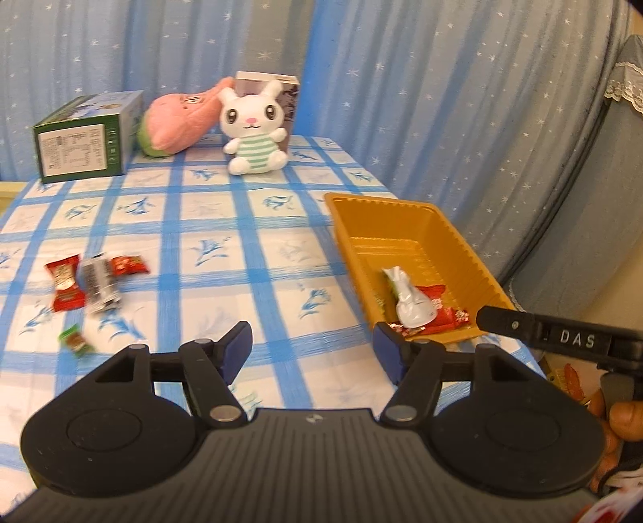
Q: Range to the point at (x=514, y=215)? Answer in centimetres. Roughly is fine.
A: Approx. 108 centimetres
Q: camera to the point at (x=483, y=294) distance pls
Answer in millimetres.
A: Approx. 377 millimetres
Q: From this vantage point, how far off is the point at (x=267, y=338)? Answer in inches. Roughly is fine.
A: Approx. 12 inches
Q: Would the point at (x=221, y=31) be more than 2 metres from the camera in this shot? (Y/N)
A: N
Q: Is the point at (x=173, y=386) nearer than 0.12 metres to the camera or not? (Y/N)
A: N
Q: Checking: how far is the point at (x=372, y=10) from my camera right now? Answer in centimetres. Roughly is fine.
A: Approx. 62 centimetres
